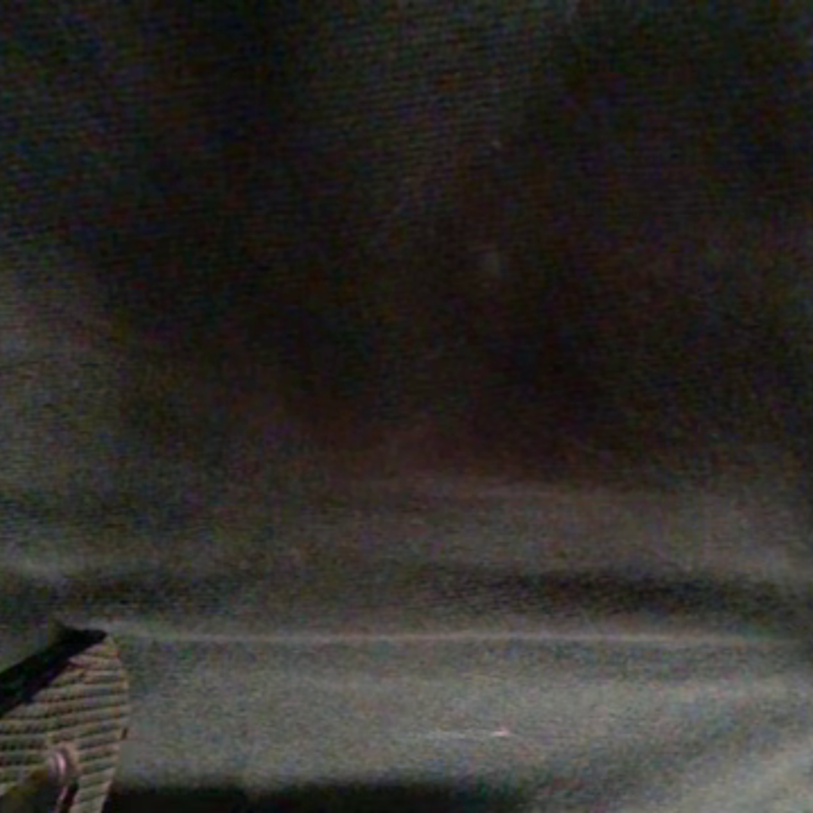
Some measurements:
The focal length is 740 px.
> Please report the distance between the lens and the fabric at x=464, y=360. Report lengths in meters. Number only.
0.071
